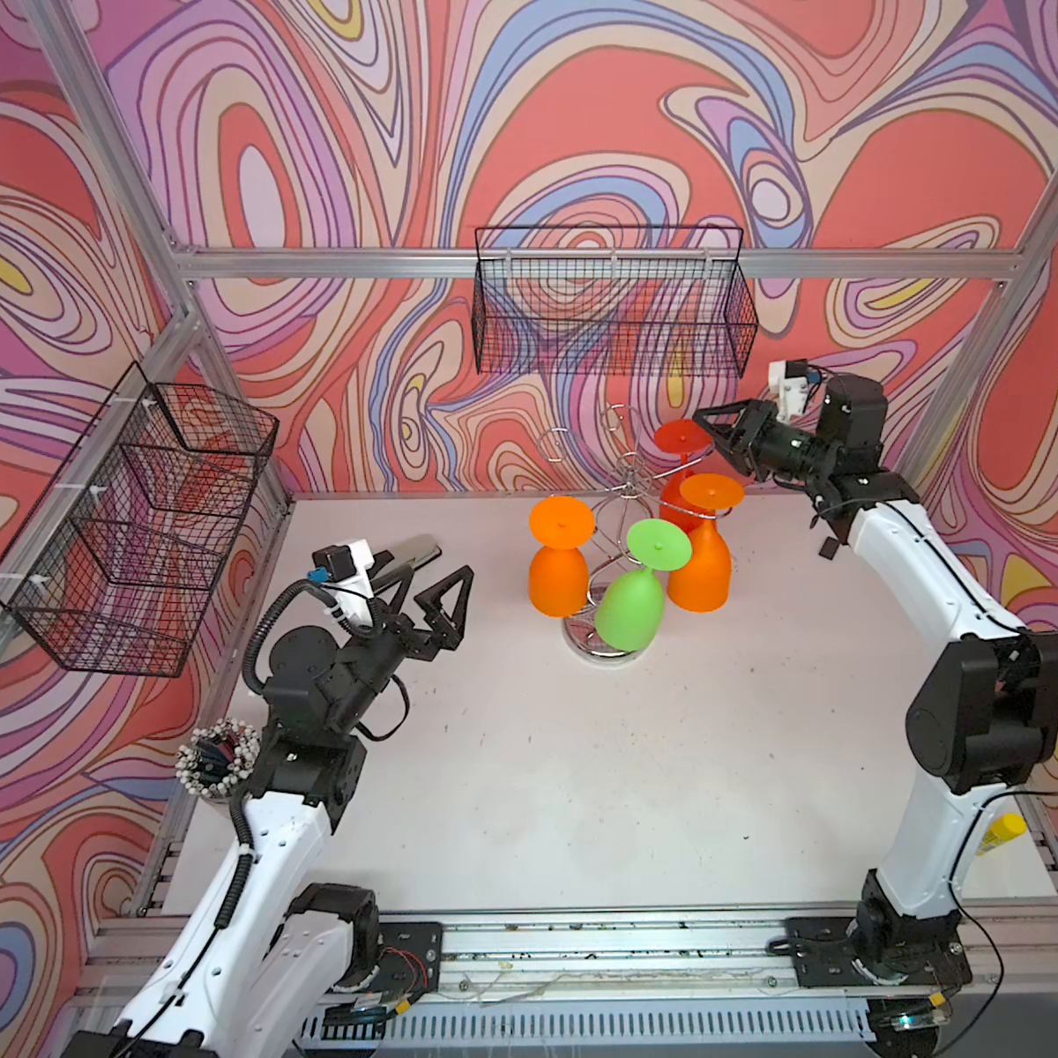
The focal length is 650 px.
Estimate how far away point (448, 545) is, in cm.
116.3
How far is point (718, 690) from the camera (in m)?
0.973
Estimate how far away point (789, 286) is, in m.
0.990
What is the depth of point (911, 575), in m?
0.586
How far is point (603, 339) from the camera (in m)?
1.048
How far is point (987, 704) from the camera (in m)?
0.509
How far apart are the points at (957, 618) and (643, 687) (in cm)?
51.9
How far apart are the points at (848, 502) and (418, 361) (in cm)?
72.4
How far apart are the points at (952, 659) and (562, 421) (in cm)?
79.6
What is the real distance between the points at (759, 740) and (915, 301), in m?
0.715
